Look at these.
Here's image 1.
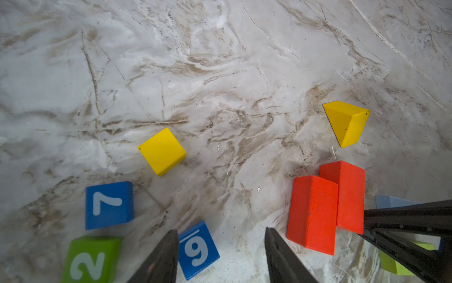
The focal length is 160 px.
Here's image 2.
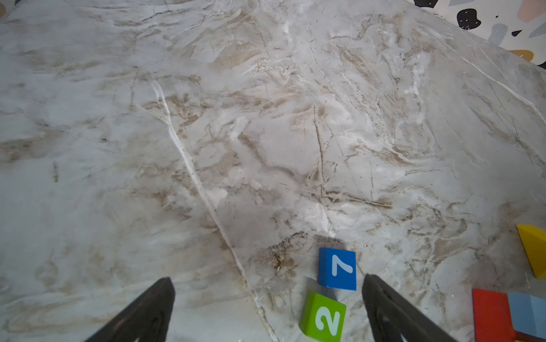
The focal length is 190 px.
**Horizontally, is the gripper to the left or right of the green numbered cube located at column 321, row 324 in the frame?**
Left

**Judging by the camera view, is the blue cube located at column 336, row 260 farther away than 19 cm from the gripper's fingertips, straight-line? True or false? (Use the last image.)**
False

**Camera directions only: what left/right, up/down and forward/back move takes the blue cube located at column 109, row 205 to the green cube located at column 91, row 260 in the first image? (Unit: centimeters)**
Left 0.6 cm, down 3.3 cm, back 1.0 cm

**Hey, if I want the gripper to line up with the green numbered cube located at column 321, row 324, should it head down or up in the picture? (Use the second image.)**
Down

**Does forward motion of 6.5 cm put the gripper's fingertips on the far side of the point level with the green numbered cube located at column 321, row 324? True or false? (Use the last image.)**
True

